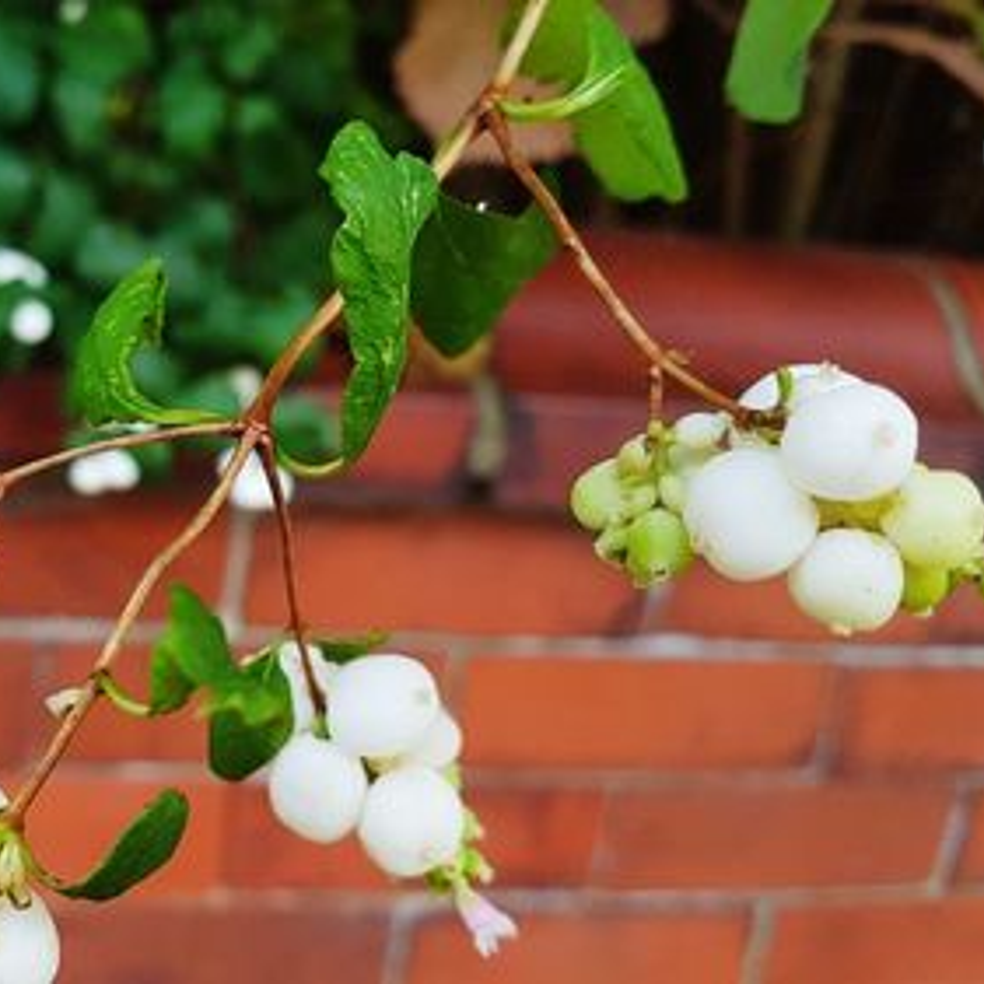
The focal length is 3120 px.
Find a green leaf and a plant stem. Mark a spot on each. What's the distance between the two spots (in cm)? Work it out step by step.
Green leaf: pixel (372, 267), depth: about 26.5 cm
Plant stem: pixel (124, 628), depth: about 25.4 cm
Difference across the image: about 3.7 cm
Depth difference = 26.5 - 25.4 = 1.1 cm
Total distance = sqrt(difference across the image^2 + depth difference^2) = sqrt(3.7^2 + 1.1^2) = 3.9 cm
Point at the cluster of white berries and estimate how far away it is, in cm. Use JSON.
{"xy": [800, 502], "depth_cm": 26.6}
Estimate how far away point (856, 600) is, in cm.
26.6
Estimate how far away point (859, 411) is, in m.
0.259
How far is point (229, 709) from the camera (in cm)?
25.6
